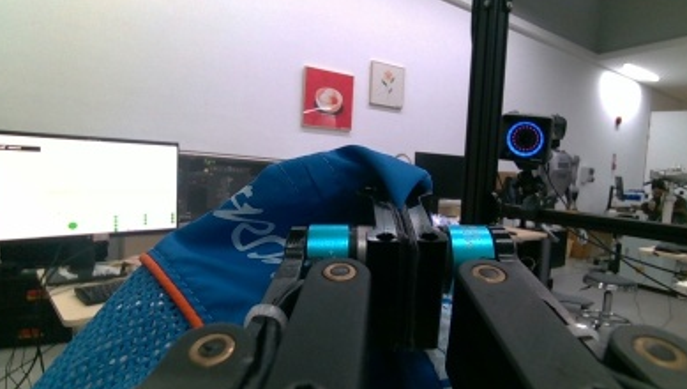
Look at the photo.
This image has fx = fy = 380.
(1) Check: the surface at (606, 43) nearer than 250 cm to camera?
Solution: No.
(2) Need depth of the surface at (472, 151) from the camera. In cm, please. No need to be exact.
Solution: Maybe 115 cm.
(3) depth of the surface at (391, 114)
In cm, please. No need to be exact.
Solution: Its depth is about 366 cm.
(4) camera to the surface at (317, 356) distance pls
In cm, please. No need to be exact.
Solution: It's about 5 cm away.
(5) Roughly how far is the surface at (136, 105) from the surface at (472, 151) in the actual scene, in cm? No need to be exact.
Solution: It comes to 231 cm.
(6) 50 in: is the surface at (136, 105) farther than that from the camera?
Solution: Yes.
